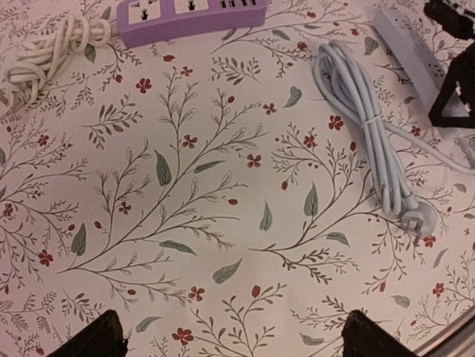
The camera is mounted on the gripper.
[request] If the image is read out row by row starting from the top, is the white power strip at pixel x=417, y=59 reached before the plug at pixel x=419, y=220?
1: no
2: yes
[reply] 2
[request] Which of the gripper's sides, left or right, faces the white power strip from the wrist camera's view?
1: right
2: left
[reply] 1
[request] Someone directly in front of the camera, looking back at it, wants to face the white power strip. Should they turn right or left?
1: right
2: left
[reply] 2
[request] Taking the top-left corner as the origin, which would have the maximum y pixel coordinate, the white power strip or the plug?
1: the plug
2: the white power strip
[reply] 1
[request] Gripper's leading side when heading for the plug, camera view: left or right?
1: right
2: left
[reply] 1
